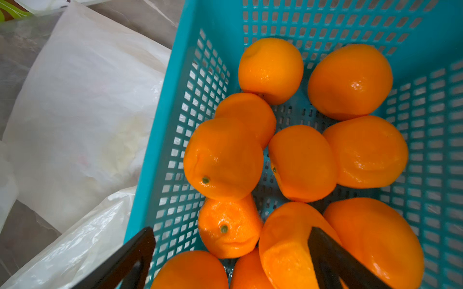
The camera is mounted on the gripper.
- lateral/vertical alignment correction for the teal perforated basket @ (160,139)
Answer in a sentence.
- For a straight-on approach to the teal perforated basket @ (160,139), shift the end effector 6.0 centimeters to the left and 3.0 centimeters up.
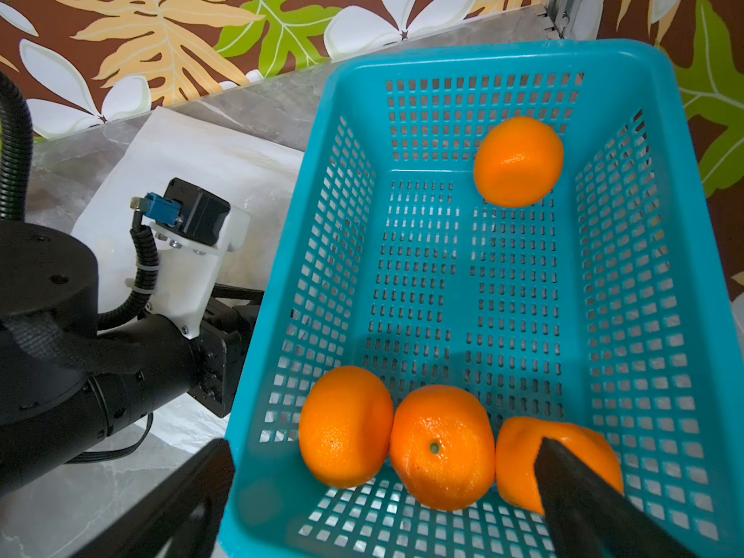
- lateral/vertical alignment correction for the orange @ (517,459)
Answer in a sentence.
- For a straight-on approach to the orange @ (517,459), shift the end effector 8.0 centimeters to the right and 8.7 centimeters down.
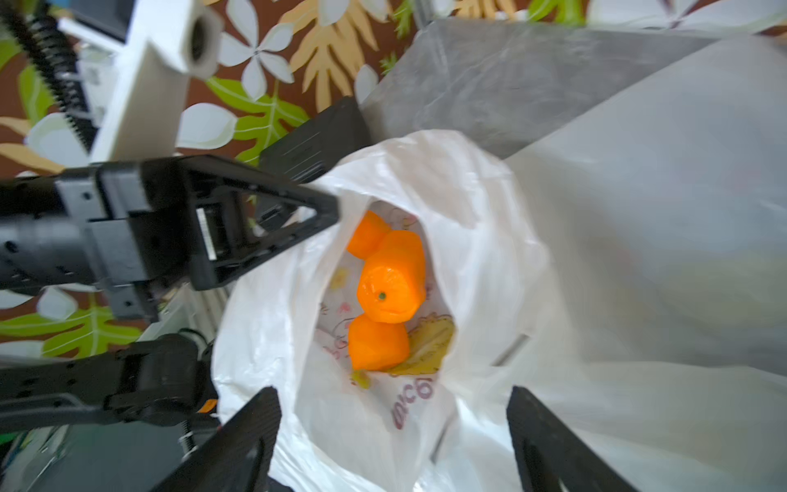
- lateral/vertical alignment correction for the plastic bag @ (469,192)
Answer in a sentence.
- For a straight-on approach to the plastic bag @ (469,192), shift the end effector 4.8 centimeters to the right and 3.7 centimeters up.
